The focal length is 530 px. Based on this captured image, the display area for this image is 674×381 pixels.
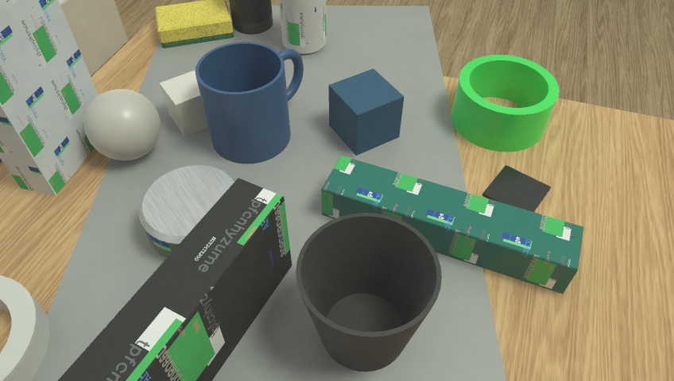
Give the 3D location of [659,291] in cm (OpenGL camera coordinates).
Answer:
(25.5, -8.0, -41.7)

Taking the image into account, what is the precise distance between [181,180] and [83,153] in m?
0.132

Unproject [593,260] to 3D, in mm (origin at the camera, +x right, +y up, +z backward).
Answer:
(212, -58, -436)

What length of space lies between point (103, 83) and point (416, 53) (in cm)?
36.3

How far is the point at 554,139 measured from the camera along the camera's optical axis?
533 millimetres

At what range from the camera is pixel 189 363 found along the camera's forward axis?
12.87 inches

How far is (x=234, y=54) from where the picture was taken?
503mm

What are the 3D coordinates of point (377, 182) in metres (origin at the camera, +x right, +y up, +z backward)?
(0.034, 0.007, -0.445)

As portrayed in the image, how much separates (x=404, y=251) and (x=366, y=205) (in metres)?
0.076

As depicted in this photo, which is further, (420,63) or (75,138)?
(420,63)

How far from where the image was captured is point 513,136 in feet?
1.657

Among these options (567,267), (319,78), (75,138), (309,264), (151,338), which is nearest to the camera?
(151,338)

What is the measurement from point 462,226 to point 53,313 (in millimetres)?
323

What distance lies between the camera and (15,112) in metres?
0.419

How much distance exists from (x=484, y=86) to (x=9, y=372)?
0.490m

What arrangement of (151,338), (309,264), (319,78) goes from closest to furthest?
(151,338)
(309,264)
(319,78)

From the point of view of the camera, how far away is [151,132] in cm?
48.5

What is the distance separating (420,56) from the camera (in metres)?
0.626

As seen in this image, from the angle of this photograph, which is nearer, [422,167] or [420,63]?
[422,167]

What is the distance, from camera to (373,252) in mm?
381

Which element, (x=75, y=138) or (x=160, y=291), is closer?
(x=160, y=291)

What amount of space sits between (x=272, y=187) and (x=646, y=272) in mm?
325

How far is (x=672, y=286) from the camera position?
0.420m
